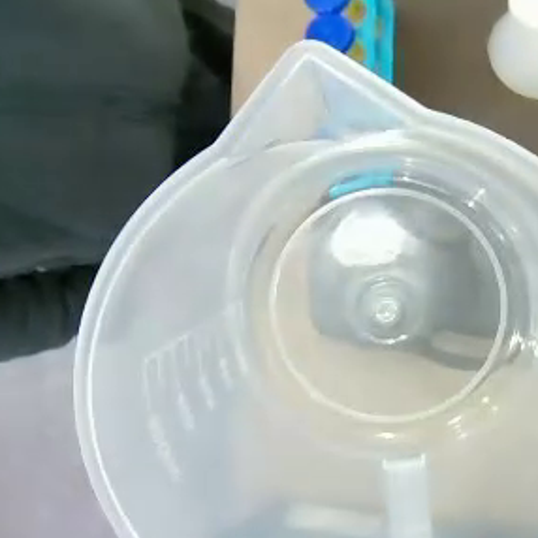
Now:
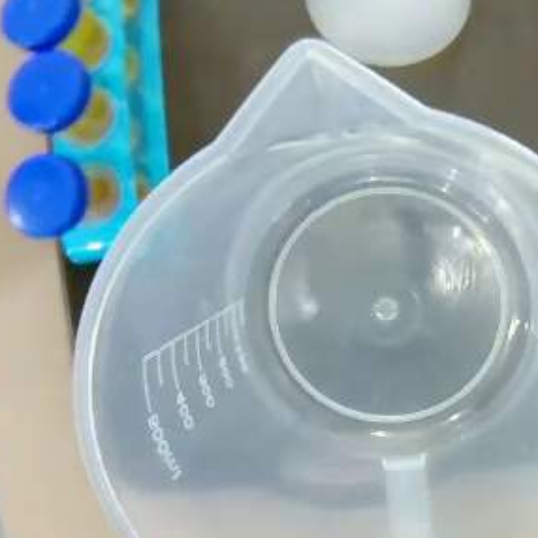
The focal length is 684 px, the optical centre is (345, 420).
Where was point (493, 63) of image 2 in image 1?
out of view
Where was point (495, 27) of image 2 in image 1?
out of view
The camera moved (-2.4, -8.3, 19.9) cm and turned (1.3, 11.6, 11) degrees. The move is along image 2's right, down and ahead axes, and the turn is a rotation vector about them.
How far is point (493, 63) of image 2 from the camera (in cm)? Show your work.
Match in image 1: out of view, so can't triangulate
Estimated depth ~ 32.2 cm
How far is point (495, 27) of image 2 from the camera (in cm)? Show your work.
Match in image 1: out of view, so can't triangulate
Estimated depth ~ 31.6 cm
